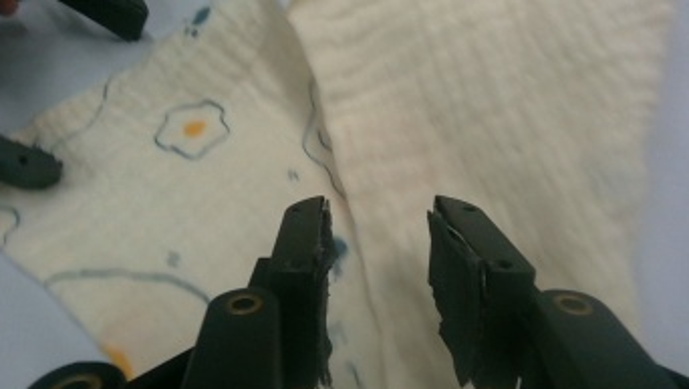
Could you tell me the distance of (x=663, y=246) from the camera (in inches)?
5.16

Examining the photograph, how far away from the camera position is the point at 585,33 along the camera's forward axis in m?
0.169

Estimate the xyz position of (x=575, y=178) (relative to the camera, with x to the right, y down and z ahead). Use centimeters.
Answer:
(6.8, -0.5, 13.0)

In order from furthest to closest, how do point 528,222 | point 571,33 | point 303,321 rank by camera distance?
point 571,33 → point 528,222 → point 303,321

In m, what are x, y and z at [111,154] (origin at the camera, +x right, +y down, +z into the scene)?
(-0.096, -0.016, 0.179)

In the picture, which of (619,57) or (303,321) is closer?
(303,321)

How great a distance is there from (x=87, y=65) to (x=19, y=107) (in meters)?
0.036

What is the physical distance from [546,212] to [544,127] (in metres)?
0.042

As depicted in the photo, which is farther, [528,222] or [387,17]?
[387,17]

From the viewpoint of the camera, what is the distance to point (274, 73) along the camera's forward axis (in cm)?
18.4

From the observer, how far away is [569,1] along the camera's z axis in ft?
0.575

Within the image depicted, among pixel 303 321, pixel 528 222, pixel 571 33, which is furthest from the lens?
pixel 571 33

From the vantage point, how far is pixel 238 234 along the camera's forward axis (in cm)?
15.3

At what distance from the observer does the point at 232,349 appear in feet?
0.198

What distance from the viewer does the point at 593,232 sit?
0.438 feet

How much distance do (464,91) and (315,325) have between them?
11.6 centimetres

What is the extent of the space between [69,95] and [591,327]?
0.738ft

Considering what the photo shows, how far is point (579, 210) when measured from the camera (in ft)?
0.411

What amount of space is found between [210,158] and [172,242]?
0.036 m

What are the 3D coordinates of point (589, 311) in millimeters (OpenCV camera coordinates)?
(38, 18, 68)

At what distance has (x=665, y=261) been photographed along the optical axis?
0.422ft

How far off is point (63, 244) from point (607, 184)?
0.192 meters
